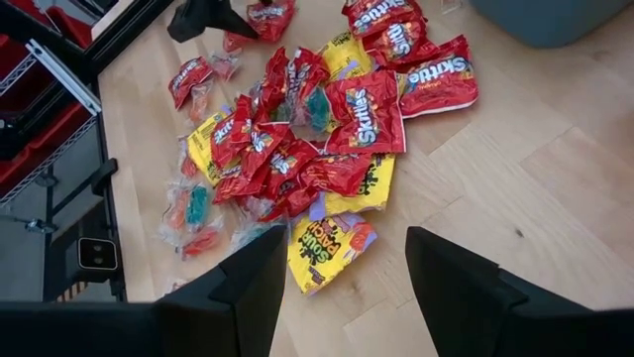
The straight-line distance between the gripper tips and the yellow packet near (331, 241) is 17 centimeters.
From the hand's current position, the teal bin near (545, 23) is to the right.
The along-axis distance from the fingertips to the red packet near (441, 87) works out to 20 centimeters.
In this image, the depth of the teal bin is roughly 23 centimeters.
The left-right offset of the red packet near (441, 87) with respect to the end effector is 10 centimeters right.
